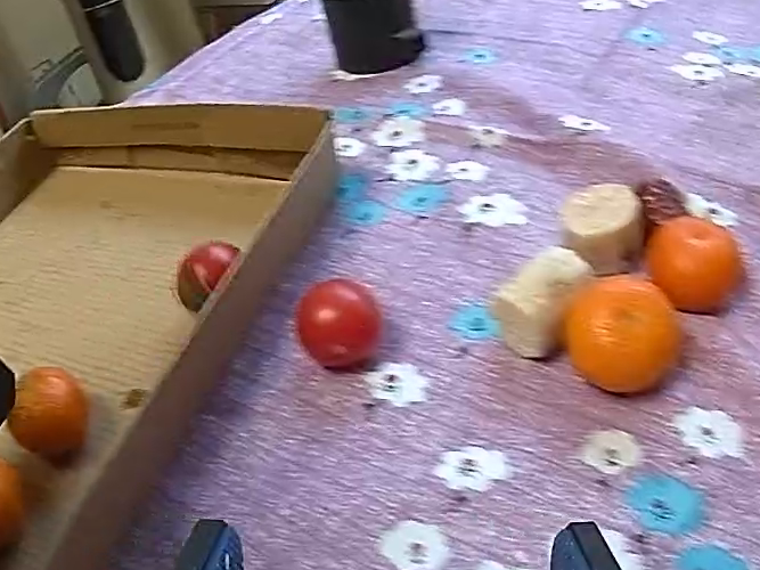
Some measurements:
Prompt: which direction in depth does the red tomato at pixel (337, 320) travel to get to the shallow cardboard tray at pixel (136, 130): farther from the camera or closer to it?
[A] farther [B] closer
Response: [A]

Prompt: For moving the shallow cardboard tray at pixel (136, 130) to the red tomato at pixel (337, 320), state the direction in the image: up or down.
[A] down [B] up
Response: [A]

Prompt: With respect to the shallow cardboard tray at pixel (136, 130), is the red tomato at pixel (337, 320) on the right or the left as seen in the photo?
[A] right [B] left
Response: [A]

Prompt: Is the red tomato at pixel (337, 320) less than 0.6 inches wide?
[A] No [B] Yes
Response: [A]

